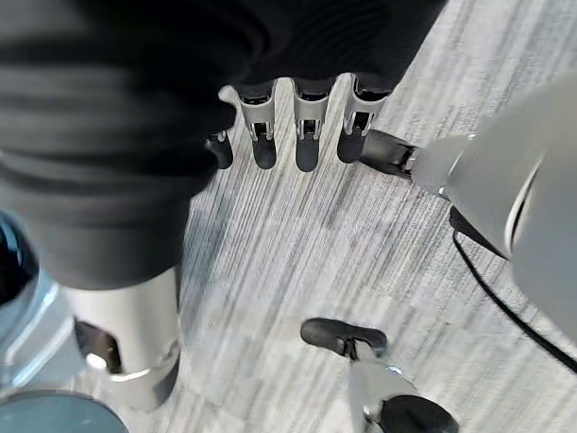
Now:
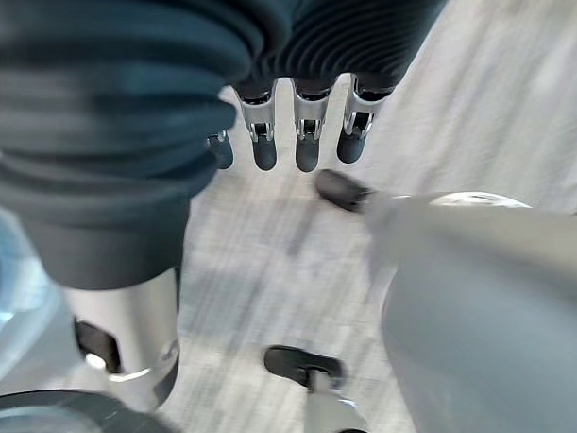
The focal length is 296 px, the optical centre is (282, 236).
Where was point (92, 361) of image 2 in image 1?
on the gripper
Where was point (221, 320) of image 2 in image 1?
[256, 294]
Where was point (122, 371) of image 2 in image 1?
on the gripper
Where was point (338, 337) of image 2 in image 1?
[378, 307]
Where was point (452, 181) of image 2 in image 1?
hidden
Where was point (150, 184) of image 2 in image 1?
on the gripper
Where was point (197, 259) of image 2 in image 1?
[229, 235]
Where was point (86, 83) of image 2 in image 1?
on the gripper
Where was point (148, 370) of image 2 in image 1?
on the gripper
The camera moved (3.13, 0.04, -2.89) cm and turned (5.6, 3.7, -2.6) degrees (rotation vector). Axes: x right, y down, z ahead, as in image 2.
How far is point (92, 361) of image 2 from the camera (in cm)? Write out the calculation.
In image 1: it moves with the camera, so can't triangulate
Estimated depth ≈ 6.6 cm
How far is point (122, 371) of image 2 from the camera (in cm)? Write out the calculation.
In image 1: it moves with the camera, so can't triangulate
Estimated depth ≈ 6.7 cm
